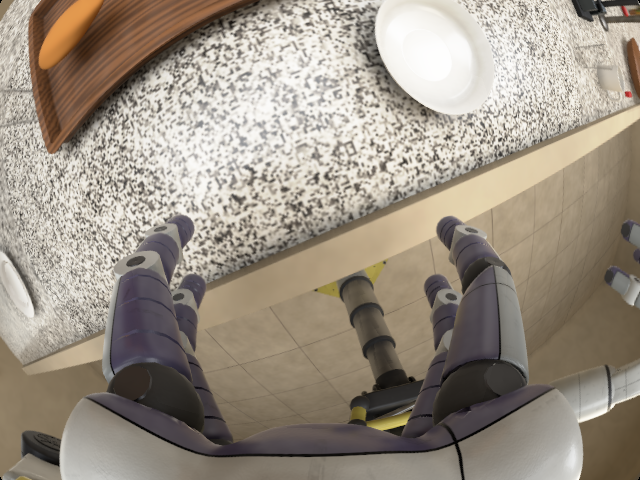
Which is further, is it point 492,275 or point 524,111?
point 524,111

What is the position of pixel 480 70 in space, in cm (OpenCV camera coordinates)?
(25.1, -26.5, 24.8)

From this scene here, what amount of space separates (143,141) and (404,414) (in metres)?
0.750

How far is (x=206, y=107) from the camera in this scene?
26.9 centimetres

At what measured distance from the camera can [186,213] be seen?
0.327 metres

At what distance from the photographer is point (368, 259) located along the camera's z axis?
14.11 inches

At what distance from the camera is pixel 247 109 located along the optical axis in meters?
0.279

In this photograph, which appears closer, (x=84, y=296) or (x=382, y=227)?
(x=382, y=227)

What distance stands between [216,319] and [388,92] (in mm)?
454

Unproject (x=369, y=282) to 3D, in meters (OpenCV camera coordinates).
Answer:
(0.240, 0.206, 1.136)

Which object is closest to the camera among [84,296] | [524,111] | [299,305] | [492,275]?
[492,275]

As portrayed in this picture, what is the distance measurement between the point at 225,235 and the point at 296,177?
14.0 cm

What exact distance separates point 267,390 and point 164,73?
2.554m

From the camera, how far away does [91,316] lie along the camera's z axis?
38.7 cm

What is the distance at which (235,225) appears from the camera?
344 mm

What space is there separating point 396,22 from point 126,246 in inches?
22.29

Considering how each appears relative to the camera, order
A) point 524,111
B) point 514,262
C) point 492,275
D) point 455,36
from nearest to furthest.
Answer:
1. point 492,275
2. point 455,36
3. point 524,111
4. point 514,262

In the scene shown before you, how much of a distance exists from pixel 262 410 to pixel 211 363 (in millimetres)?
1015

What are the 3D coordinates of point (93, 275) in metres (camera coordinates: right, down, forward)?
(-0.482, 0.076, 0.345)

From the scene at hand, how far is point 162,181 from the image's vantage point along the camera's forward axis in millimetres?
301

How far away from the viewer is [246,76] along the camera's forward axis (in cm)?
25.9

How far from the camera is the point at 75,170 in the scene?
0.851ft

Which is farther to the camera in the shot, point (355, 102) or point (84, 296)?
point (84, 296)
